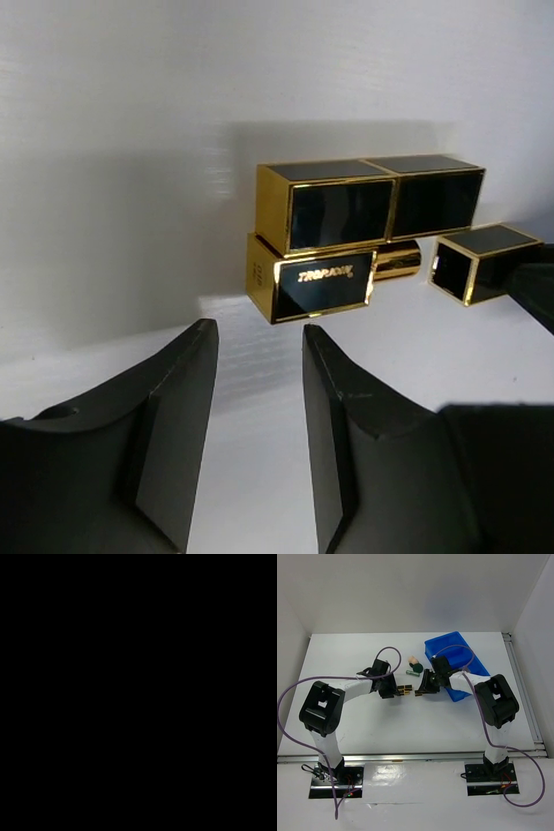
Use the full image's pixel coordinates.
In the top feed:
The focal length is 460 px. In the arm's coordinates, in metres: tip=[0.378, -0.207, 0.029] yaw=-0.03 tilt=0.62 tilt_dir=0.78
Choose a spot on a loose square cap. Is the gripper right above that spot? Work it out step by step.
Loose square cap: pixel (479, 260)
Going straight down, the gripper lands at: (240, 313)
Error right in the picture ≈ 0.089 m
Error up in the picture ≈ 0.015 m
Picture right, in the arm's axes = (cos(yaw), sin(yaw)) = (cos(-0.03), sin(-0.03)) = (1.000, -0.030)
Picture up, in the arm's axes = (-sin(yaw), cos(yaw)) = (0.030, 1.000)
Move = error right * picture right + error up * picture up = 0.089 * (1.000, -0.030) + 0.015 * (0.030, 1.000) = (0.089, 0.012) m
Target = tip + move = (0.378, -0.207) + (0.089, 0.012) = (0.467, -0.195) m
Length of the move = sqrt(0.089^2 + 0.012^2) = 0.090 m
Lined up (within 0.02 m)? 0.090 >= 0.02, so no
